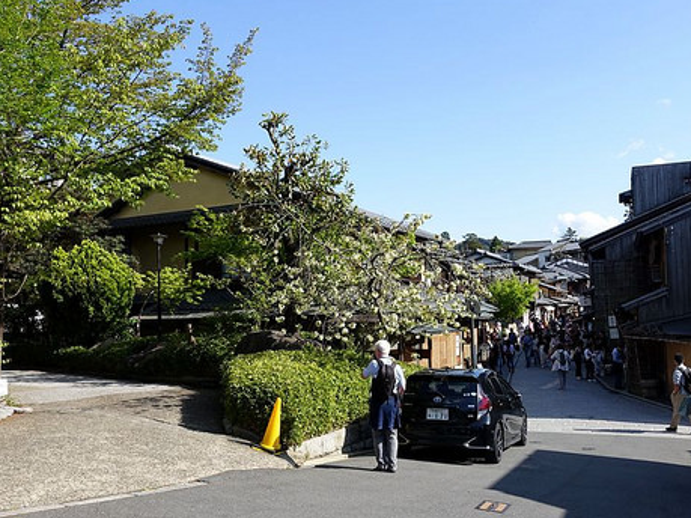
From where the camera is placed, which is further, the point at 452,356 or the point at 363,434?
the point at 452,356

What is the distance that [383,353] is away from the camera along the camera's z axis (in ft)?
29.7

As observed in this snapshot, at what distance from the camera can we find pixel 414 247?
15.3m

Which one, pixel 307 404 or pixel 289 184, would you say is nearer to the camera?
pixel 307 404

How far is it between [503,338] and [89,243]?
2126 cm

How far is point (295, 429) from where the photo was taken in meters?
9.55

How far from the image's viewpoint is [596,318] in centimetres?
3167

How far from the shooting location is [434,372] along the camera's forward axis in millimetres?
10791

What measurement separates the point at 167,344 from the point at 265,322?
3080 mm

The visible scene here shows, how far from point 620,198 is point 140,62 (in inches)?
1452

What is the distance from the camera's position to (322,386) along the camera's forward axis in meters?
10.4

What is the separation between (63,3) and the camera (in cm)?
1275

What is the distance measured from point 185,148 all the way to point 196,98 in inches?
51.9

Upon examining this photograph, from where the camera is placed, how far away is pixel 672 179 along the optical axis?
33.1 m

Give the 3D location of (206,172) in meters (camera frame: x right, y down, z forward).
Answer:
(-5.86, -3.65, 26.43)

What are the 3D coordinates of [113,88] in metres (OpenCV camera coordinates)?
(-4.63, -3.40, 12.57)

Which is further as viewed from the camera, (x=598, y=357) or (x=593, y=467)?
(x=598, y=357)

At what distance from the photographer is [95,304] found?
22.0 m

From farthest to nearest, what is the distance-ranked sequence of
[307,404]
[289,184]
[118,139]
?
1. [289,184]
2. [118,139]
3. [307,404]

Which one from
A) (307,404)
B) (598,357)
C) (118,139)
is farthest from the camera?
(598,357)

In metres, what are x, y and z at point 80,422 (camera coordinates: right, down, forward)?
(-4.32, 2.67, 10.07)

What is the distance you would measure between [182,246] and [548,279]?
54.9 metres

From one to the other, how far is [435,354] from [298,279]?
13770mm
